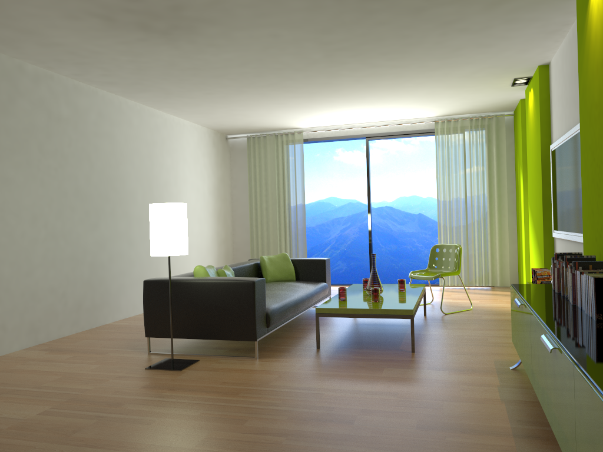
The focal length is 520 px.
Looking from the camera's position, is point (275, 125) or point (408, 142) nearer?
point (275, 125)

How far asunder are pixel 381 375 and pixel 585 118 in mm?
2246

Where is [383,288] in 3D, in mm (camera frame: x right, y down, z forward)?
(783, 602, 5017)

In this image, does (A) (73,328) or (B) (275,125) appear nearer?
(A) (73,328)

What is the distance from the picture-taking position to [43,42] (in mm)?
4344

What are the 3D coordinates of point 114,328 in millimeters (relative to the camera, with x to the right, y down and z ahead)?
(-2003, 1095, 5595)

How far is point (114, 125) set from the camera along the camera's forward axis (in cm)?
609

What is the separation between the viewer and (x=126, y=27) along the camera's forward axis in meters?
4.08

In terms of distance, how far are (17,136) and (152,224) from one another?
184 cm

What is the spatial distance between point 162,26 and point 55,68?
162 cm

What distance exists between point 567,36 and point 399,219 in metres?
10.1

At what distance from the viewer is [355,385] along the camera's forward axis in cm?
337

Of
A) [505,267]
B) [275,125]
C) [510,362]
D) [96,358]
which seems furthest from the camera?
[275,125]

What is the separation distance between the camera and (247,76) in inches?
218

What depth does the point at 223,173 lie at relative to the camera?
8.90 metres

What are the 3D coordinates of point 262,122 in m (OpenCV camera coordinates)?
(-0.60, -1.60, 8.06)

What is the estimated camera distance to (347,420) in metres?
2.79

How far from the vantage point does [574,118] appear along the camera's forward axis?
4.37 meters

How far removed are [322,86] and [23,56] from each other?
3053 millimetres

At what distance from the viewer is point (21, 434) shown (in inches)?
108

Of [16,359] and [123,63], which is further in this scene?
[123,63]

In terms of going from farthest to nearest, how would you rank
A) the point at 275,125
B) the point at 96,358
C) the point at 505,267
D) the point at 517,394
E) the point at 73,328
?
1. the point at 275,125
2. the point at 505,267
3. the point at 73,328
4. the point at 96,358
5. the point at 517,394

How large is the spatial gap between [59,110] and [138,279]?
2216 mm
